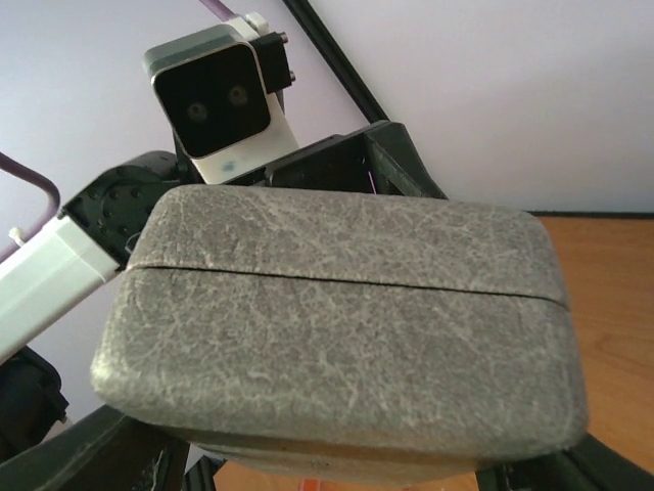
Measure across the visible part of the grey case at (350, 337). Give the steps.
Actual span ≈ 6.4 cm
Opposite edges: (108, 321), (577, 352)
Span in pixels = √((577 - 108)² + (352 - 321)²) = 470 px
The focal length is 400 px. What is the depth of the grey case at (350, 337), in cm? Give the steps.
Distance from the camera = focal length × actual span / span in pixels = 400 × 6.4 / 470 = 5.4 cm
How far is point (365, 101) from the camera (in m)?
0.834
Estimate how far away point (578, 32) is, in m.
0.456
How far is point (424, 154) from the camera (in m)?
0.865
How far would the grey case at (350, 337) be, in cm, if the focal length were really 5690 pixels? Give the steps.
Distance from the camera = focal length × actual span / span in pixels = 5690 × 6.4 / 470 = 77.5 cm
